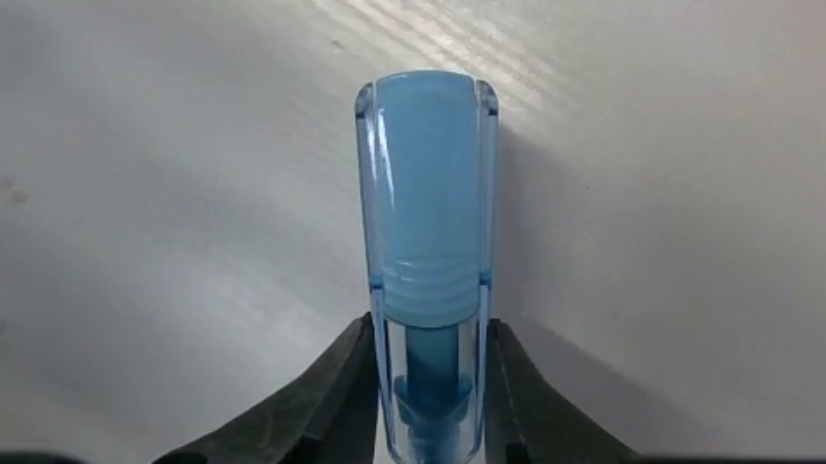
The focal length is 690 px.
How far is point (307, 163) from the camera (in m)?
0.175
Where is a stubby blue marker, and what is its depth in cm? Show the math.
Location: (427, 239)
Edge pixels: (368, 273), (490, 273)
Size in the image = 490 - 368 = 122 px
Real size ~ 2.5 cm
Depth = focal length * real size / size in the image = 690 * 2.5 / 122 = 14.1 cm
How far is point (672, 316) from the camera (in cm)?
17.0
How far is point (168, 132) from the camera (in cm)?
17.8
